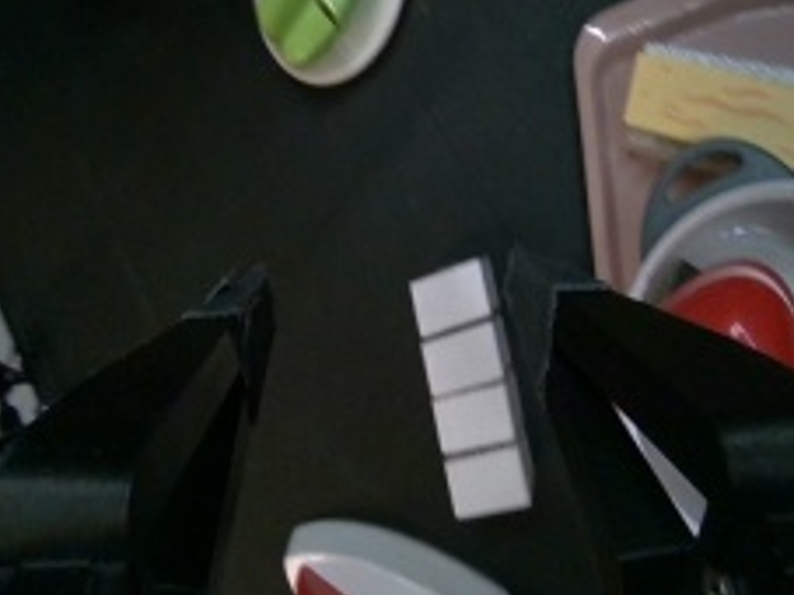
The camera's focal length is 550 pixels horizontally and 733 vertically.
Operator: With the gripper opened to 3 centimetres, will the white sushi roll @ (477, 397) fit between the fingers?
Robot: No.
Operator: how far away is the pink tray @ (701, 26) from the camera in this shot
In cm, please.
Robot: 27.5 centimetres.
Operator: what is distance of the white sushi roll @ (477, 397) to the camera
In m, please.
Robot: 0.272 metres.
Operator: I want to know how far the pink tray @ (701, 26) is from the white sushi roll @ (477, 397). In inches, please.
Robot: 7.1 inches.
